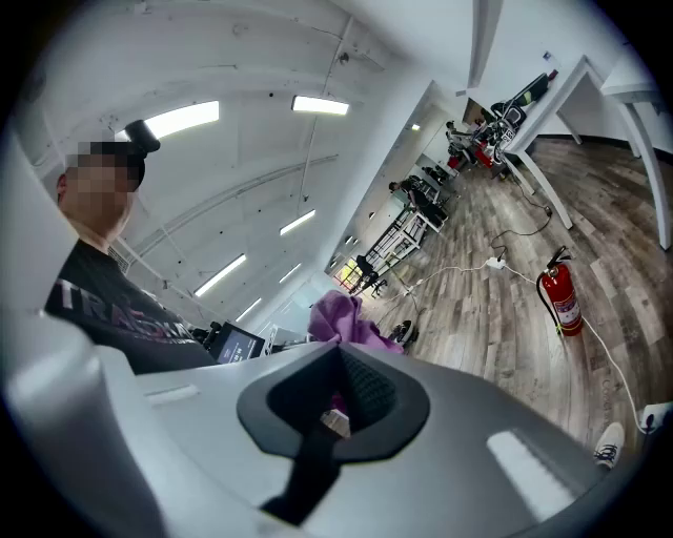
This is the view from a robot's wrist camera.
Range to the point at column 266, row 179? Tell me briefly. Answer: Depth: 2.63 m.
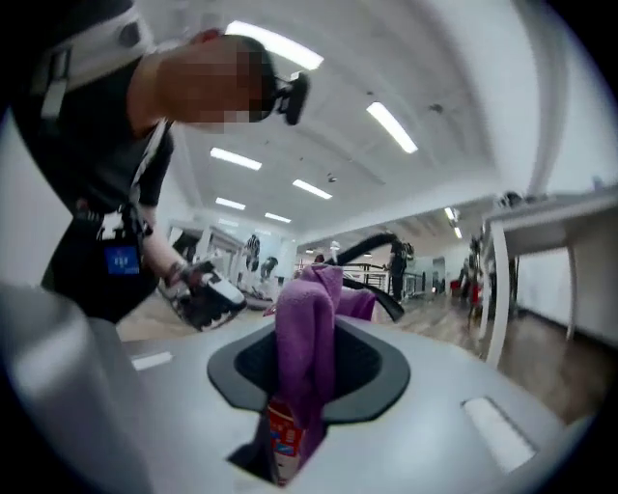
Range to the point at column 366, row 267? Tell me briefly. Answer: Depth: 4.14 m.
